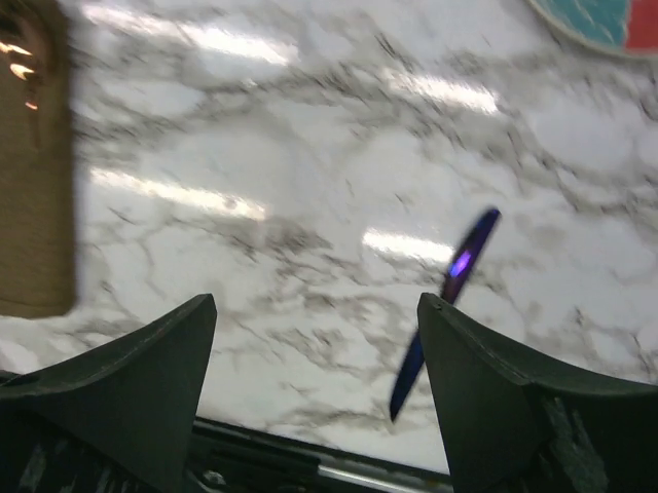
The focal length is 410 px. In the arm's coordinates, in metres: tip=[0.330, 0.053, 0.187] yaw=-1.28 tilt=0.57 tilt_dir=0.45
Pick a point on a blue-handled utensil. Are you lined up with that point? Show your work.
Blue-handled utensil: pixel (465, 257)
Where the gripper would land: (345, 206)
Gap right in the picture ≈ 0.093 m
Gap up in the picture ≈ -0.039 m
Picture right, in the arm's axes = (cos(yaw), sin(yaw)) = (cos(-1.28), sin(-1.28)) = (0.287, -0.958)
Picture up, in the arm's axes = (-sin(yaw), cos(yaw)) = (0.958, 0.287)
Move = gap right * picture right + gap up * picture up = 0.093 * (0.287, -0.958) + (-0.039) * (0.958, 0.287) = (-0.011, -0.100) m
Target = tip + move = (0.330, 0.053) + (-0.011, -0.100) = (0.319, -0.047) m
Distance to move = sqrt((-0.011)^2 + (-0.100)^2) = 0.101 m
Lined up (within 0.02 m)? 0.101 >= 0.02, so no
